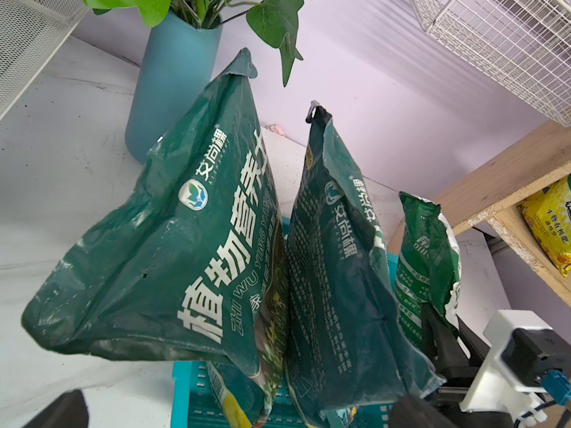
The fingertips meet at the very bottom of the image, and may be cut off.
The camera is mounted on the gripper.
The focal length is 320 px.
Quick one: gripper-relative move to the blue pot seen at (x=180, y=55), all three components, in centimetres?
left: 7.3; up: 9.2; forward: 33.2
